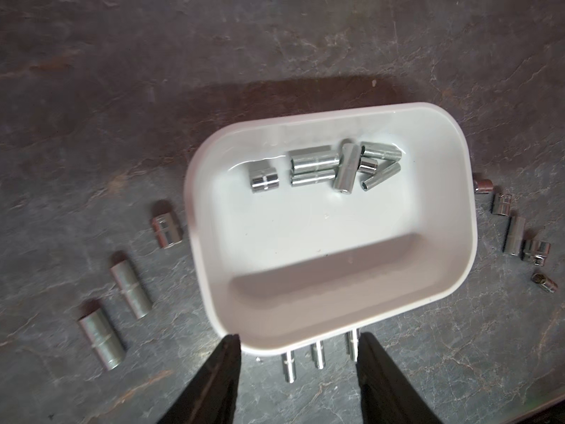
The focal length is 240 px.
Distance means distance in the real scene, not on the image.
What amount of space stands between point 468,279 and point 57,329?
437 mm

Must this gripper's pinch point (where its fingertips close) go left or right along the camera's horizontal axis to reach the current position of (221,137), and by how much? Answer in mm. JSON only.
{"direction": "left", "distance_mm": 48}

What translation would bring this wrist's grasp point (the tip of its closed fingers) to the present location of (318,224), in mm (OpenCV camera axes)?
(32, -38, 153)

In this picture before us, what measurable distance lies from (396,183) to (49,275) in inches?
13.30

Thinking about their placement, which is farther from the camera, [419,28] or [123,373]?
[419,28]

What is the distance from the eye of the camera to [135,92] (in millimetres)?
218

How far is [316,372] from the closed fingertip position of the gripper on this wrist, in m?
0.20

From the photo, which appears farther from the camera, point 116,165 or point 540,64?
point 540,64

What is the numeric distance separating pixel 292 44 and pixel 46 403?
1.233 ft

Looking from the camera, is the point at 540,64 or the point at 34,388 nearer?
the point at 34,388

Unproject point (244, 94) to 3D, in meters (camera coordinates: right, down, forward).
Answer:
(-0.035, -0.107, 0.234)

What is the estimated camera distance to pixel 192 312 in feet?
0.77

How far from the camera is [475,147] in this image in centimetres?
28.6

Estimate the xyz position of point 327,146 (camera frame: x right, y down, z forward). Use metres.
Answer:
(0.049, -0.064, 0.246)

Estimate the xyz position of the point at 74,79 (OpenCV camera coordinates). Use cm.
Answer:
(-17.3, -10.4, 21.0)

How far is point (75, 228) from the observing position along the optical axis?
0.705ft

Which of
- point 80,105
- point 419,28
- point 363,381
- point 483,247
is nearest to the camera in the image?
point 363,381

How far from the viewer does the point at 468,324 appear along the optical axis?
0.965 ft

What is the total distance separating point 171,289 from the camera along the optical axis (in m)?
0.23

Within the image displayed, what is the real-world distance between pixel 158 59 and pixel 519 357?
0.55m

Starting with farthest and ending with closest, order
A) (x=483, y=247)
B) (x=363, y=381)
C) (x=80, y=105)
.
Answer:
(x=483, y=247) > (x=80, y=105) > (x=363, y=381)

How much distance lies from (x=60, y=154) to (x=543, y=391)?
2.118ft

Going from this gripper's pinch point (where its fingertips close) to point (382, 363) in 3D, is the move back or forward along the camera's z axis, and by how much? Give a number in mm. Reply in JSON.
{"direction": "back", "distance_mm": 21}

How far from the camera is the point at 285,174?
242mm

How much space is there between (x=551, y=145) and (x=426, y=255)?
10.42 inches

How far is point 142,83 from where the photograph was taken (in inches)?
8.61

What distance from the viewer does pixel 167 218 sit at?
214 millimetres
